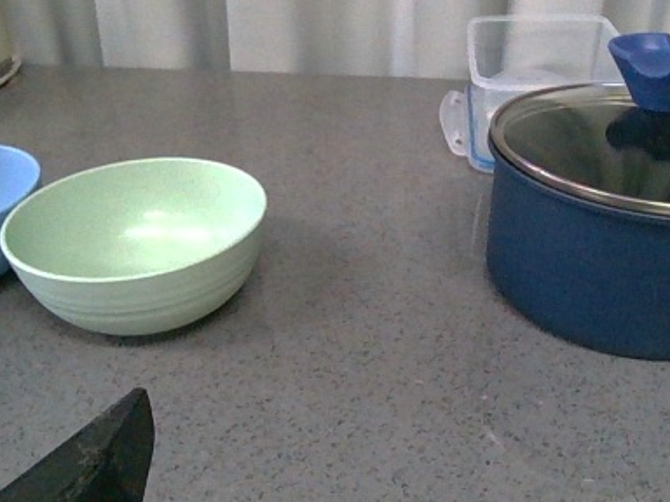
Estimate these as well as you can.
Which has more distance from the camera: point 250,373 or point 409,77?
Point 409,77.
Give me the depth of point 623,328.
33.3 centimeters.
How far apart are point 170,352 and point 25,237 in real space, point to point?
9.9 centimeters.
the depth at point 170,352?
35.7 centimeters.
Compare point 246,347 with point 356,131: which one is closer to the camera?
Point 246,347.
